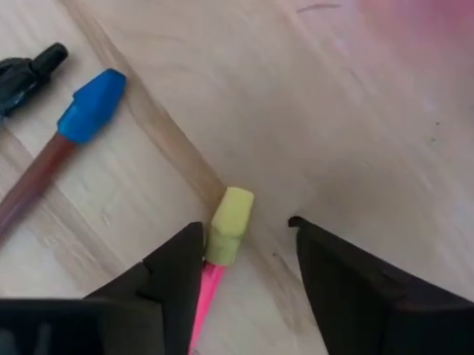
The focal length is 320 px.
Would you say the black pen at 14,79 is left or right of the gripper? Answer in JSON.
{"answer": "left"}

